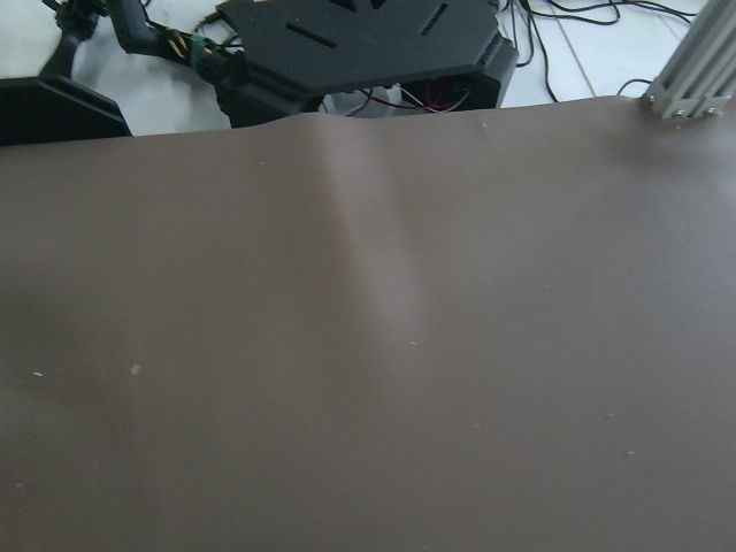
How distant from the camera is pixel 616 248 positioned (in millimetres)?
431

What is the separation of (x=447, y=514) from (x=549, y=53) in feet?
1.843

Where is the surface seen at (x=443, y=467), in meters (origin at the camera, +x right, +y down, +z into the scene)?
(0.048, 0.122, 0.345)

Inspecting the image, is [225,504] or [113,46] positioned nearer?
[225,504]

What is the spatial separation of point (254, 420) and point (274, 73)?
29.0 cm

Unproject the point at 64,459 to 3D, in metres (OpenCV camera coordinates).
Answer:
(-0.189, 0.113, 0.333)

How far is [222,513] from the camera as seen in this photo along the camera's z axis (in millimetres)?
325

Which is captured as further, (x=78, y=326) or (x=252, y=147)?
(x=252, y=147)

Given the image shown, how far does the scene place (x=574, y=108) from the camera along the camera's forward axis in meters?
0.499

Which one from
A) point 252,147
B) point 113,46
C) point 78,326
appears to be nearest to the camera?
point 78,326

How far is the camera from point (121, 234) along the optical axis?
1.336 feet

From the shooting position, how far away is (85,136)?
454 mm

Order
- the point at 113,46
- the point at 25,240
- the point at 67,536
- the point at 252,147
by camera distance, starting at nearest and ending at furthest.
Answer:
the point at 67,536, the point at 25,240, the point at 252,147, the point at 113,46

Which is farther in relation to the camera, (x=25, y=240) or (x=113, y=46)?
(x=113, y=46)

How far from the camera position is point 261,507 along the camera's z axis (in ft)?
1.075

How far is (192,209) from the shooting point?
0.421 meters

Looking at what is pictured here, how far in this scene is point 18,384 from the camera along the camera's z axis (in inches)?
13.84

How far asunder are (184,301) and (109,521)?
14.7 cm

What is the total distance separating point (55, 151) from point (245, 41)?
184mm

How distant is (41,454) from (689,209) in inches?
20.48

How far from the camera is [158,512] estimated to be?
1.059 feet

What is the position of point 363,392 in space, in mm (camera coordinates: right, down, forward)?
(-3, 77, 364)

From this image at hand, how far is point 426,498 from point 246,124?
0.355 metres
